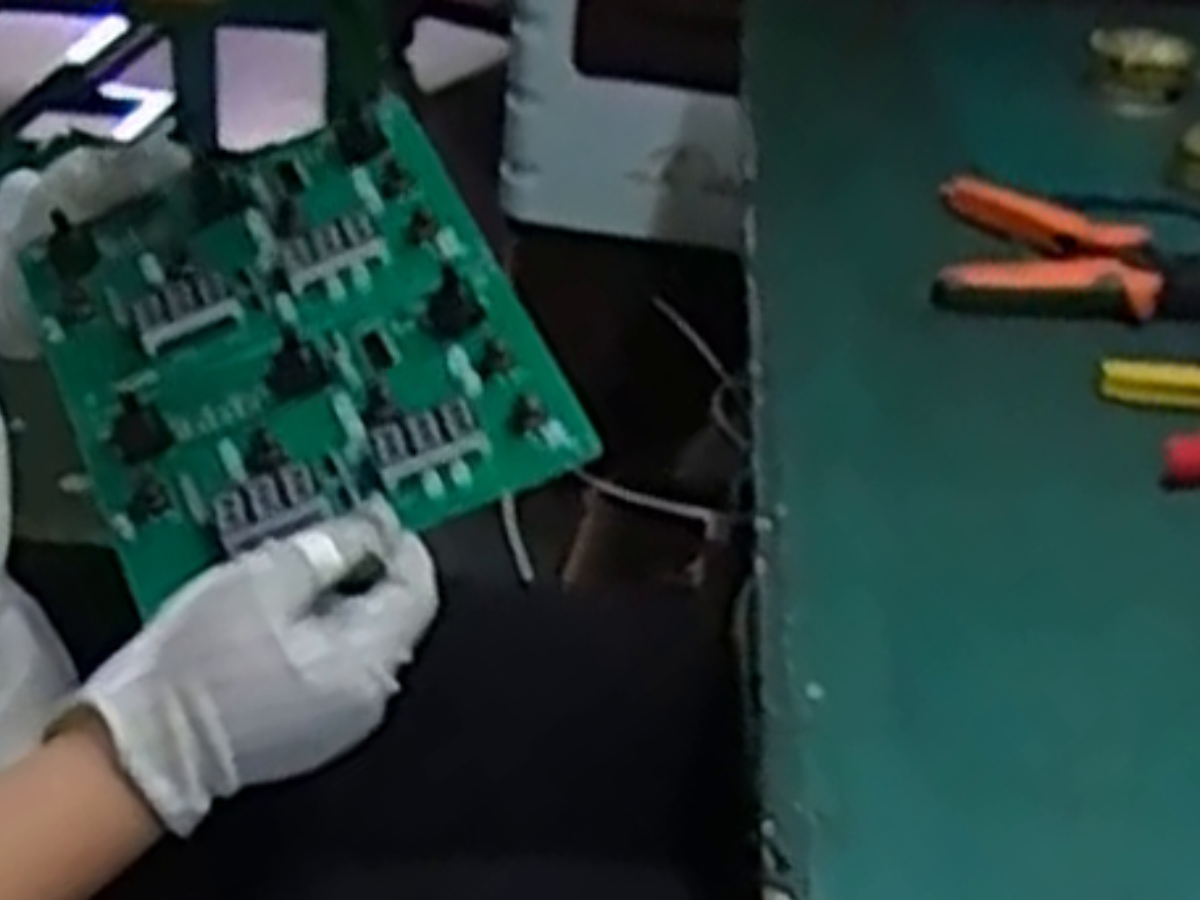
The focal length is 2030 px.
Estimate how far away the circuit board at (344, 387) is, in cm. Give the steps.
Edge pixels: (76, 446), (510, 277)
Physical size ≈ 17.1 cm
Size in pixels = √((510 − 76)² + (446 − 277)²) = 466 px
Depth = focal length × physical size ÷ size in pixels = 2030 × 17.1 ÷ 466 = 74.5 cm
